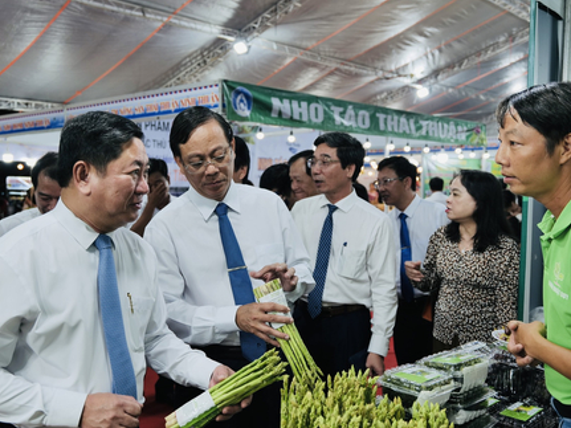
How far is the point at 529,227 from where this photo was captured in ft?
11.1

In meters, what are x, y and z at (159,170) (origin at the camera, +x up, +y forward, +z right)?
(0.33, 4.05, -0.94)

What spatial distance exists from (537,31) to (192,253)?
261 centimetres

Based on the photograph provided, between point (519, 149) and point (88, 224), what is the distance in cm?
114

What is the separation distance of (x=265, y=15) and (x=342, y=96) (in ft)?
15.6

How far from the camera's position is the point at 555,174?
135cm

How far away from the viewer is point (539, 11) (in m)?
3.41

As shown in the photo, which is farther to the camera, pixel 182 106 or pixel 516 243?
pixel 182 106

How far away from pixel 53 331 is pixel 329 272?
1721 millimetres

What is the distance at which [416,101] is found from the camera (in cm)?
1635

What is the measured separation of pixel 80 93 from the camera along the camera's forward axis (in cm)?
1205

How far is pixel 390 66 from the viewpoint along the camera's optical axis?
13.8 m

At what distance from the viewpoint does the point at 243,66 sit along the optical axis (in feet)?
41.0

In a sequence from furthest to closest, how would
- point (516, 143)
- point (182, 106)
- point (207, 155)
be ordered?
1. point (182, 106)
2. point (207, 155)
3. point (516, 143)

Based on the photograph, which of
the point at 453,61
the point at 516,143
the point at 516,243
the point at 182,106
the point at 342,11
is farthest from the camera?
the point at 453,61

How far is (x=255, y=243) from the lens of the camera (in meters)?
2.25

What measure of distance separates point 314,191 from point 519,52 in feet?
40.6

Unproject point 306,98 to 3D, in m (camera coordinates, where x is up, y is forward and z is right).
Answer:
(1.33, 6.30, 0.24)

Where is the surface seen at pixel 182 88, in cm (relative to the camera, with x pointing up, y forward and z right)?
(127, 550, -105)

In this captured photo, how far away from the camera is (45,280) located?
53.7 inches

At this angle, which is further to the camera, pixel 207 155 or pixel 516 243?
pixel 516 243

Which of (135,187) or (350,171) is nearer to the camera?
(135,187)

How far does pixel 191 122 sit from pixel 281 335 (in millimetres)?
841
